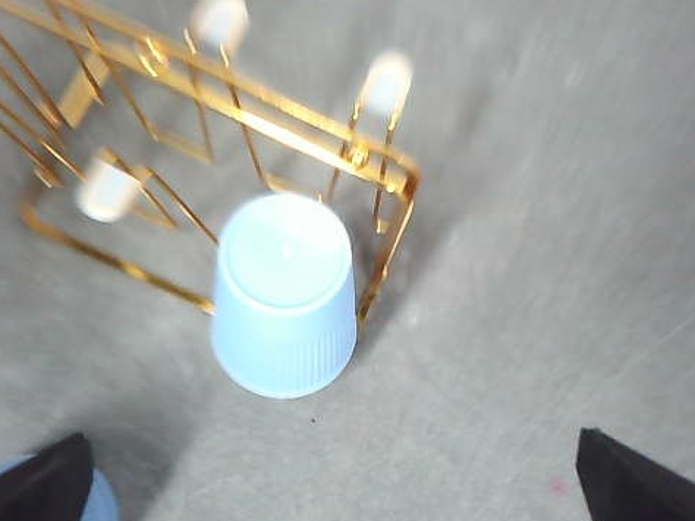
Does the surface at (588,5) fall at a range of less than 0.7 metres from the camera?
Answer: yes
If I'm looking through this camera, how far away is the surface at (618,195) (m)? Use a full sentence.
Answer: The surface at (618,195) is at a depth of 0.443 metres.
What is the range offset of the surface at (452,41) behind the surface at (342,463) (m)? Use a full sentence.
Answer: Seen from the camera, the surface at (452,41) lies further off than the surface at (342,463) by about 0.066 metres.
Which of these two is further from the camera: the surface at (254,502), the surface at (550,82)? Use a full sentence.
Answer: From the camera's viewpoint, the farther of the surface at (254,502) and the surface at (550,82) is the surface at (550,82).
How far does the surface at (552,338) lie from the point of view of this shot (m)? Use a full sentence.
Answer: The surface at (552,338) sits 0.420 metres from the camera.
